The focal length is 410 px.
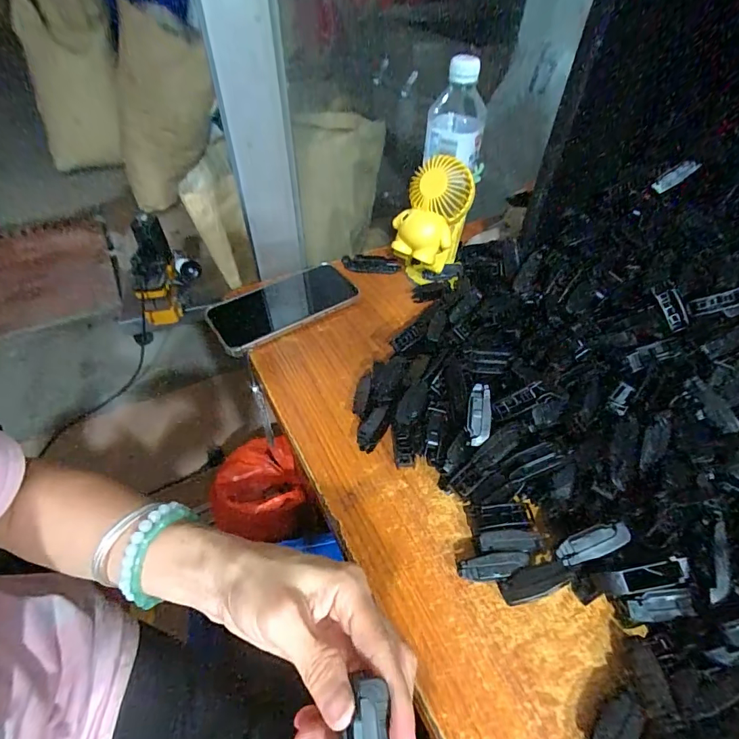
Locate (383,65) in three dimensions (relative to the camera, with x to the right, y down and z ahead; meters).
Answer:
(0.019, -0.416, 0.566)

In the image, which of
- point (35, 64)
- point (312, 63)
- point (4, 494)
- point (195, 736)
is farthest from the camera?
point (35, 64)

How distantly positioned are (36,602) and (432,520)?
321 mm

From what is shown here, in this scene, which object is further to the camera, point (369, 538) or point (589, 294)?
point (589, 294)

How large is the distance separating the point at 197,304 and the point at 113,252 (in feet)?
2.198

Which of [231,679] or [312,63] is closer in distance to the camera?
[231,679]

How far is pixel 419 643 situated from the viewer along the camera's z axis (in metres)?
0.268

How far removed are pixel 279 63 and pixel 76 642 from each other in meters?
0.551

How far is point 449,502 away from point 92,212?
2.013 meters

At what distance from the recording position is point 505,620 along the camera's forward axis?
0.915ft

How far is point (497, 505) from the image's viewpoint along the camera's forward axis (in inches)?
12.46

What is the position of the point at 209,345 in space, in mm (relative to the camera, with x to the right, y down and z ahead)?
(-484, -73, 1250)

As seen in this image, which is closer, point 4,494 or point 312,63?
point 4,494

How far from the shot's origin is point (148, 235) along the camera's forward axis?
113.4cm

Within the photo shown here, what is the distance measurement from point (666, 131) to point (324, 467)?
0.483 meters

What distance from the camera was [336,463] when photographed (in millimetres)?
355

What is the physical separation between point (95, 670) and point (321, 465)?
0.773 ft

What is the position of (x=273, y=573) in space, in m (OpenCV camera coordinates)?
(-0.051, 0.108, 0.218)

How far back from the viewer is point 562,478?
29.9 centimetres

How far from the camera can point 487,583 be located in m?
0.294

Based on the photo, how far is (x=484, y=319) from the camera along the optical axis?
0.402m

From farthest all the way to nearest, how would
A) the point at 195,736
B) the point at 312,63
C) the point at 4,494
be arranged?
the point at 312,63 > the point at 195,736 > the point at 4,494

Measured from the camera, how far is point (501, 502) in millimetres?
318
